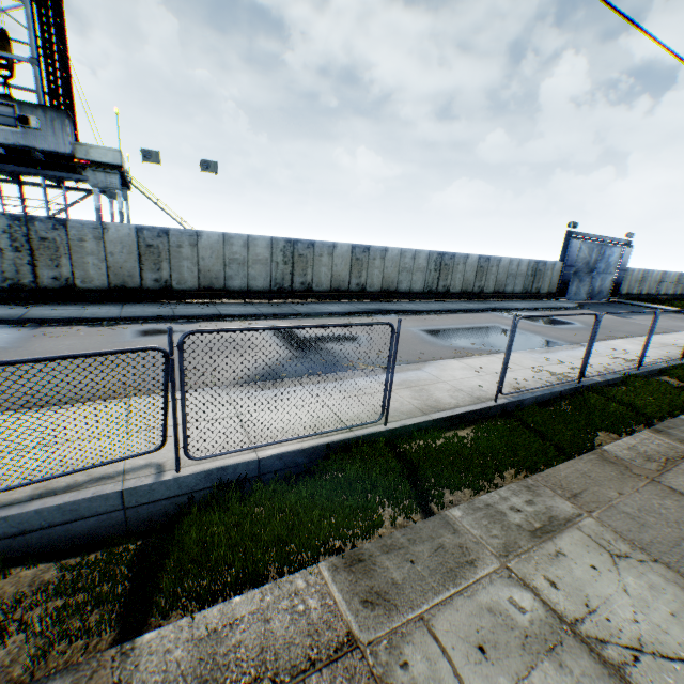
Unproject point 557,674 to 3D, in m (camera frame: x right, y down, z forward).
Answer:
(1.89, 2.92, 3.00)

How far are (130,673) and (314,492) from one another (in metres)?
2.71

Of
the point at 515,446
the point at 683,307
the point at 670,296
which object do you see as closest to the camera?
the point at 515,446

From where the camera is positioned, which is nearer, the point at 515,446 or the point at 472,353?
the point at 515,446

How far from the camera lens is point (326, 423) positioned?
20.2 ft

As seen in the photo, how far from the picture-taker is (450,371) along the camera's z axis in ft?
34.0

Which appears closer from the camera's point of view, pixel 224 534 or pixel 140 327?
pixel 224 534

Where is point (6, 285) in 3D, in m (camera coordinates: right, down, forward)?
(-13.31, -2.23, 13.59)

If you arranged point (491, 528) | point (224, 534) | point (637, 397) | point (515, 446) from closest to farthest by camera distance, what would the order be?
point (224, 534) → point (491, 528) → point (515, 446) → point (637, 397)

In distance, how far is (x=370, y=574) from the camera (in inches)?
148

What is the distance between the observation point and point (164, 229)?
15.6 m

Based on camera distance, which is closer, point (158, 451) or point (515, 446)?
point (158, 451)

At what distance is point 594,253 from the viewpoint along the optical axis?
1292 inches

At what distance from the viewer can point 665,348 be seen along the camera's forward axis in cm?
1583

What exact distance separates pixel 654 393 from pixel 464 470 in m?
8.11

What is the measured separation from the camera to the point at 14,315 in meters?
12.1

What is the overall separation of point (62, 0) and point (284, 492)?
30238mm

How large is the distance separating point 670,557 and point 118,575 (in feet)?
21.5

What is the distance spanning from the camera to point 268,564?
3975mm

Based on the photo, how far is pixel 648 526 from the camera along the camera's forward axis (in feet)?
15.8

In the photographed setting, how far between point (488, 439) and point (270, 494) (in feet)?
14.9

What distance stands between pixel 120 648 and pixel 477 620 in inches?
129

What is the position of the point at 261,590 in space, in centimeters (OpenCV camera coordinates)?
(-82, 254, 349)
